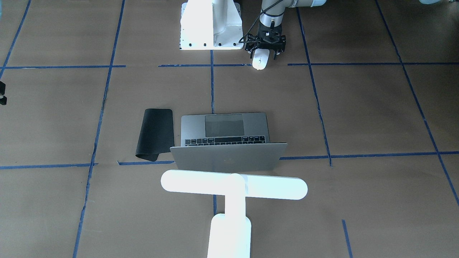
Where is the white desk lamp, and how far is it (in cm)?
(230, 233), 42.2 cm
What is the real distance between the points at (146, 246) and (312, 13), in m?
1.15
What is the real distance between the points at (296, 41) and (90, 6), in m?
0.92
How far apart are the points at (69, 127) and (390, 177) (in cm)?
111.4
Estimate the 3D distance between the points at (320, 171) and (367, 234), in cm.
22.6
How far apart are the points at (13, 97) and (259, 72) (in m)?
0.92
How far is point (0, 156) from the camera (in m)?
0.81
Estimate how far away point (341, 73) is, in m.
1.01
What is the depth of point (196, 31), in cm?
105.1
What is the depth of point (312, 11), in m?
1.14
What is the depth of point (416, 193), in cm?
81.8
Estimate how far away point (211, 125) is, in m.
0.88
